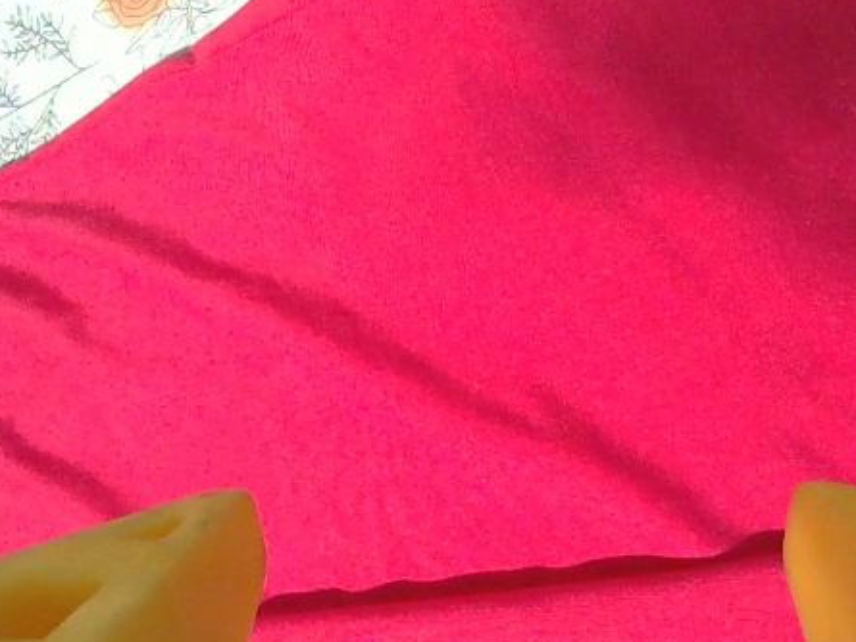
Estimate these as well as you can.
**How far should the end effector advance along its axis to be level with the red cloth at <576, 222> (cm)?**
Looks like 10.6 centimeters.

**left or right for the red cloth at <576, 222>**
It's right for the red cloth at <576, 222>.

